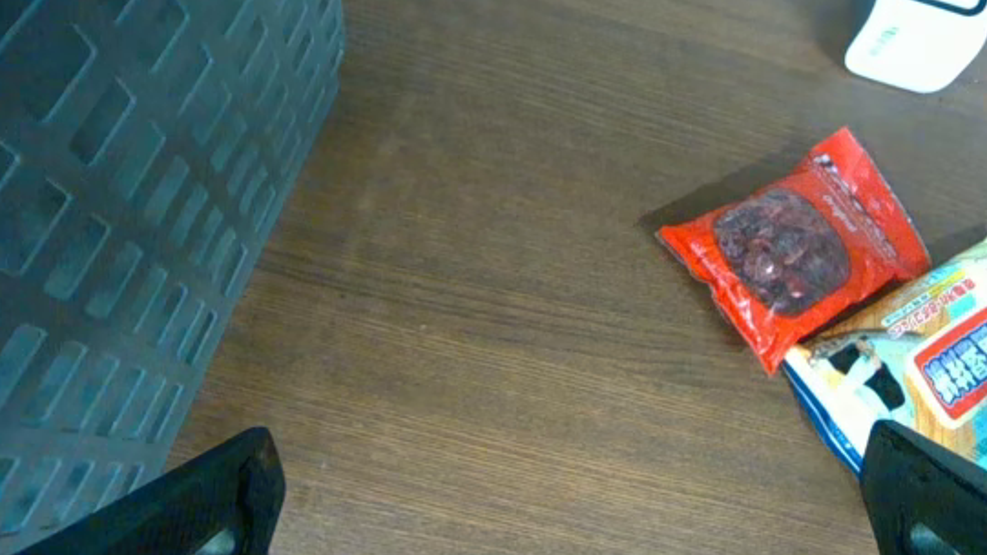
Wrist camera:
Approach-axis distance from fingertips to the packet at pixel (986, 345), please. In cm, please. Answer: 24.1cm
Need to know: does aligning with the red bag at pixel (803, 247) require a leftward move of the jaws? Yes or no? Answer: no
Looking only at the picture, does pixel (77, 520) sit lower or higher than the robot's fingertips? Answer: lower
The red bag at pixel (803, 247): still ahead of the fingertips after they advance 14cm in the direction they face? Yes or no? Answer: yes
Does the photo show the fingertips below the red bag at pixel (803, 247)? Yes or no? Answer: yes
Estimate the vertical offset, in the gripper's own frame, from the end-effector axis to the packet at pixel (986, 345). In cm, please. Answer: down by 15.0cm
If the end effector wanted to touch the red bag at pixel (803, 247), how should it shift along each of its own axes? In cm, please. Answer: right by 14.7cm, down by 9.6cm, forward by 27.4cm
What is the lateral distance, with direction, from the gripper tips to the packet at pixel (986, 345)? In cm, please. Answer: right by 26.3cm
